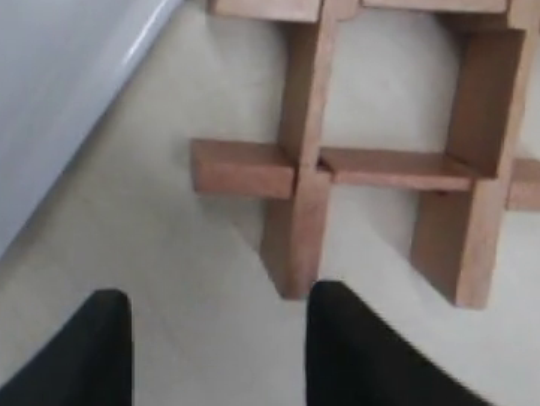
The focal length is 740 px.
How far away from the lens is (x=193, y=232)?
15.7cm

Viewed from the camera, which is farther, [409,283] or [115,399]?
[409,283]

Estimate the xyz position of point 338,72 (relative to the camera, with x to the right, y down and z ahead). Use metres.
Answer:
(0.014, -0.027, 0.155)

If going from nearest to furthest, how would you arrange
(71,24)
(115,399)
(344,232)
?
1. (115,399)
2. (71,24)
3. (344,232)

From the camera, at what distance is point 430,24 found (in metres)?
0.156

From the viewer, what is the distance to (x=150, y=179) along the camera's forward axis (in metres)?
0.153

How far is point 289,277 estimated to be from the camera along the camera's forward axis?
0.463ft

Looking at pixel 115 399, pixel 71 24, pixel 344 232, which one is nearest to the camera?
pixel 115 399

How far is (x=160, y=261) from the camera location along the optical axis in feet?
0.516

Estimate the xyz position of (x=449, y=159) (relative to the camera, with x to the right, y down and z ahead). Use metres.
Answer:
(0.037, -0.009, 0.157)

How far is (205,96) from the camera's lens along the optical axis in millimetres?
151

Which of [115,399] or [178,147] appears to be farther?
[178,147]

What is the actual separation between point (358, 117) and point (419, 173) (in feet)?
0.068

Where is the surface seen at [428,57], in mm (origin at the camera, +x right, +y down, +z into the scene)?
(33, -30, 158)

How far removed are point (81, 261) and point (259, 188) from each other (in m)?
0.045

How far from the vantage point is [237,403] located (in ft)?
0.548

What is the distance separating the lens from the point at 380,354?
9.4 cm

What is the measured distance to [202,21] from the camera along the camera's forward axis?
148 millimetres

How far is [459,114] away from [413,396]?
0.288 ft

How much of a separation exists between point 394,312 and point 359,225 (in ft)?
0.071

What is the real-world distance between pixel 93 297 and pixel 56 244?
0.150 feet

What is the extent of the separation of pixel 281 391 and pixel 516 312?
5.5cm
